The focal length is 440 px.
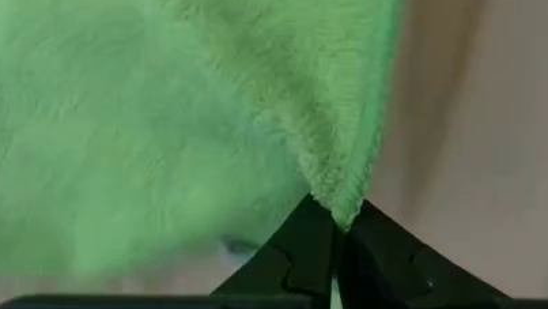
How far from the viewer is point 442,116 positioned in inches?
7.08

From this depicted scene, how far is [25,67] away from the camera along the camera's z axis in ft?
0.516

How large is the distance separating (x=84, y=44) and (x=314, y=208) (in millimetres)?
111

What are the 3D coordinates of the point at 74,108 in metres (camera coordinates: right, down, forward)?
(-0.072, -0.017, 0.162)

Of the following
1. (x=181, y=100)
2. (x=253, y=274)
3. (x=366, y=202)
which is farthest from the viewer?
(x=181, y=100)

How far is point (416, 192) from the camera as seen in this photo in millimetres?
183

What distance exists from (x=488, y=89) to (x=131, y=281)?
164mm

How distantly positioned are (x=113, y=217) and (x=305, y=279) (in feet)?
0.405

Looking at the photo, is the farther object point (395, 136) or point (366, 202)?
point (395, 136)

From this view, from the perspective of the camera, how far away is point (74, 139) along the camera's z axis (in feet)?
0.539

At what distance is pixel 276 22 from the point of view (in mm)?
156

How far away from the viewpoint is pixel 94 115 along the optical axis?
16.4 centimetres

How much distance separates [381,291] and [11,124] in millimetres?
149

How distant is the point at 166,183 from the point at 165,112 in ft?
0.087

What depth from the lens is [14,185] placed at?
165 mm

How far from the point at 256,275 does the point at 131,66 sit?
4.60 inches

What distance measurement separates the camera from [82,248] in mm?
171

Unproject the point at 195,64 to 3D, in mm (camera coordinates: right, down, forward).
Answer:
(-28, -32, 156)

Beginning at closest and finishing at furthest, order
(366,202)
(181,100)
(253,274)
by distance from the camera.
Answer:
(253,274)
(366,202)
(181,100)

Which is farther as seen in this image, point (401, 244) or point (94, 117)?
point (94, 117)

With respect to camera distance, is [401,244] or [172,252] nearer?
[401,244]

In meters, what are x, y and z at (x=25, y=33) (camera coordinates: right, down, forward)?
(-0.086, -0.042, 0.154)

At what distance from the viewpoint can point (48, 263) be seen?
17.1 centimetres
